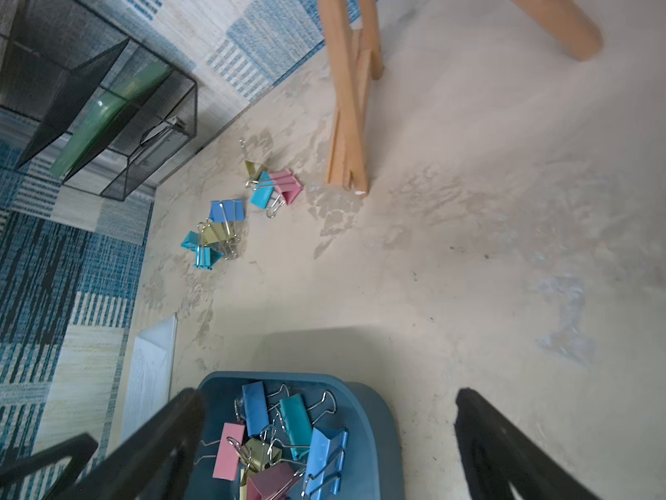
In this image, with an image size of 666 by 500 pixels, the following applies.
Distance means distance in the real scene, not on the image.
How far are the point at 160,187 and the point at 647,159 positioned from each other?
0.907m

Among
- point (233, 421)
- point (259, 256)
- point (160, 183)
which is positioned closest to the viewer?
point (233, 421)

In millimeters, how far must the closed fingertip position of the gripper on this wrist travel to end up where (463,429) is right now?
44

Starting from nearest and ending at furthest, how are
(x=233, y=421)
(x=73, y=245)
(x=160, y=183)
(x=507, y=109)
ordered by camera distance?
(x=507, y=109) < (x=233, y=421) < (x=73, y=245) < (x=160, y=183)

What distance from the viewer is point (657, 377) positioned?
0.173 m

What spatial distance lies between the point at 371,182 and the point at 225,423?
319mm

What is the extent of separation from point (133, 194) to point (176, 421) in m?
0.903

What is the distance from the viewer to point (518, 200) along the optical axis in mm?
240

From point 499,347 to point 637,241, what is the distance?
0.110m

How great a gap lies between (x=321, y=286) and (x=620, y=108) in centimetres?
29.9

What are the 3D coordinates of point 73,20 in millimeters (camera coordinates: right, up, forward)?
(-416, 342, 436)

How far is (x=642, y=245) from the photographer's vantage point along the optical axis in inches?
7.50

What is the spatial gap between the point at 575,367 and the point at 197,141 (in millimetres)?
750

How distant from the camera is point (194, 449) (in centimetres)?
9.3

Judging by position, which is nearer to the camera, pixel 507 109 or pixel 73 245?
pixel 507 109

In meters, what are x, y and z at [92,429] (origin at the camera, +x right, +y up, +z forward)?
(-0.534, -0.371, 0.612)

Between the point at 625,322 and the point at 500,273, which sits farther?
the point at 500,273

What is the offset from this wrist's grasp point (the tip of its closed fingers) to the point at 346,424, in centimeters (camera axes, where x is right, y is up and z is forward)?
(1.5, -11.1, 18.3)

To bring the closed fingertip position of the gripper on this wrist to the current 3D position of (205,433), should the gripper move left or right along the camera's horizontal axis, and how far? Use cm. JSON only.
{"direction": "left", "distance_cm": 14.9}

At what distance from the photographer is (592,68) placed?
232 millimetres

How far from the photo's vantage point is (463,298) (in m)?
0.246

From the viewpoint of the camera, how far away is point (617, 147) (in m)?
0.210

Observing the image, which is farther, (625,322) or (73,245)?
(73,245)

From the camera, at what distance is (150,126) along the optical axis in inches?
24.27

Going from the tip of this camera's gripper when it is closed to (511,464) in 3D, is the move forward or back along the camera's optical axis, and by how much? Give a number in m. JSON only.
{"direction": "back", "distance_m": 0.027}

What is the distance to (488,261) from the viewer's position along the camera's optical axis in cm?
24.2

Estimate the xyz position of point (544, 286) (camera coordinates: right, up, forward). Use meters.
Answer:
(0.159, -0.025, 0.215)
